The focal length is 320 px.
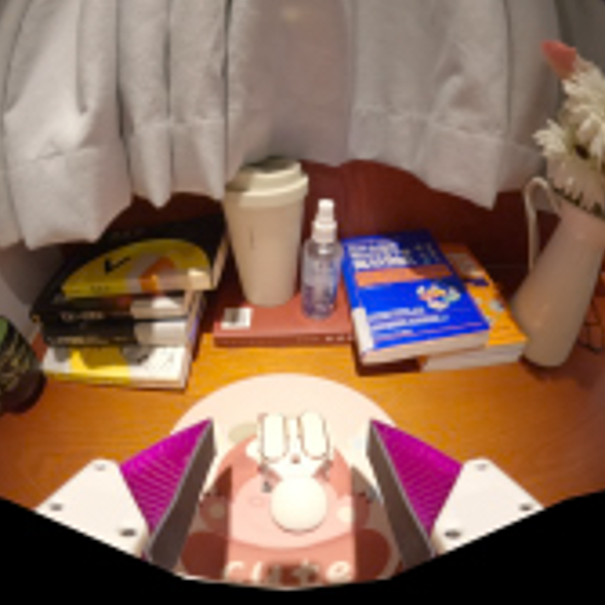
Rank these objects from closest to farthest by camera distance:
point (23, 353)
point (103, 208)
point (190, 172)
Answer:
point (103, 208) → point (190, 172) → point (23, 353)

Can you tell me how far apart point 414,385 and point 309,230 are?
24.4 centimetres

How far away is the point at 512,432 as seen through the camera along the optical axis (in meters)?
0.265

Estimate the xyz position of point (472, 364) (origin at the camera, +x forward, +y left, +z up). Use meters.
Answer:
(0.332, -0.203, -0.072)

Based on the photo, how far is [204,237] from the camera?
0.369 m

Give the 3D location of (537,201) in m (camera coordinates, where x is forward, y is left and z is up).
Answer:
(0.344, -0.344, 0.146)

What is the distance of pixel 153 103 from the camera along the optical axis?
17.3cm

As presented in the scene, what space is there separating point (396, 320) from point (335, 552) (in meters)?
0.235

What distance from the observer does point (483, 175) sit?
0.774ft

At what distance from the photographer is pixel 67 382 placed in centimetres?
30.5

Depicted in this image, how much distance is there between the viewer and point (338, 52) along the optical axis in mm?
225

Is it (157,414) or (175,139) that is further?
(157,414)

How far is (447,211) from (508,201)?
12.5 centimetres

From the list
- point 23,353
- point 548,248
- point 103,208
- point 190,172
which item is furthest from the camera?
point 548,248

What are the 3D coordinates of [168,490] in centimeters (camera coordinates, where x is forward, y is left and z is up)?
(8.9, 4.6, -6.6)

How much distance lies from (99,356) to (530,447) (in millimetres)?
501

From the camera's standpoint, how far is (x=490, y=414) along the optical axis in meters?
0.286

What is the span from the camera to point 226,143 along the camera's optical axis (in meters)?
0.221

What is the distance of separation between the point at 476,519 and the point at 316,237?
274mm

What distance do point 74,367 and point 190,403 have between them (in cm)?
15.7

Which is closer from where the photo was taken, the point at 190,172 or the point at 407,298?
the point at 190,172

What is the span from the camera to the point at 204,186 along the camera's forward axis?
0.757 ft

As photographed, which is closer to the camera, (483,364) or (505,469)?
(505,469)
